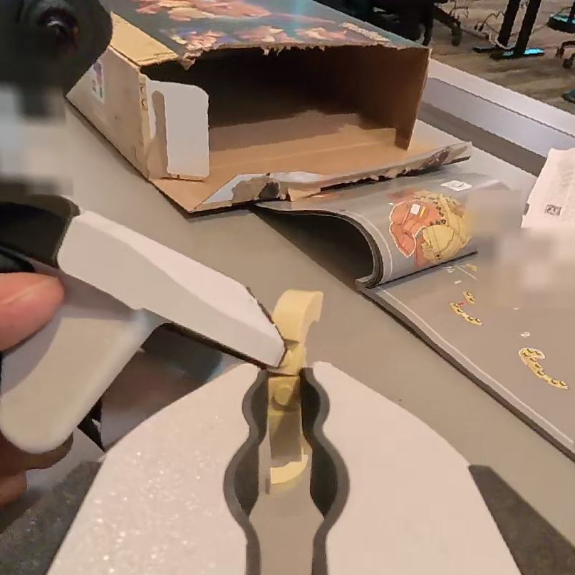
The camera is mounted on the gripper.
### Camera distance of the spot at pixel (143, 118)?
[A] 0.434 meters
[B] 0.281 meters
A

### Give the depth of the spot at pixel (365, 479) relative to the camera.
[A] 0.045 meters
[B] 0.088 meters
B

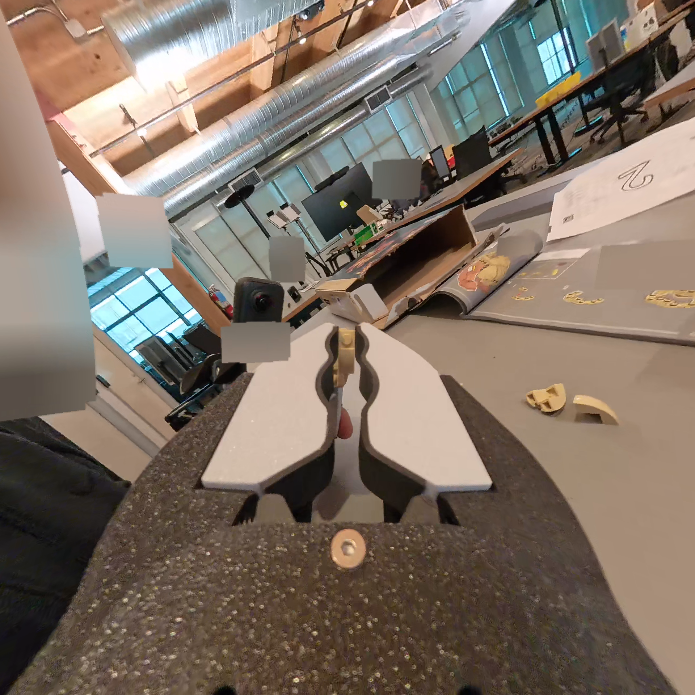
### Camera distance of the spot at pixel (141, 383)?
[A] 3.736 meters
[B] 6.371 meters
A

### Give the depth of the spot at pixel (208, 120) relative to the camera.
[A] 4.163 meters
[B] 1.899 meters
A

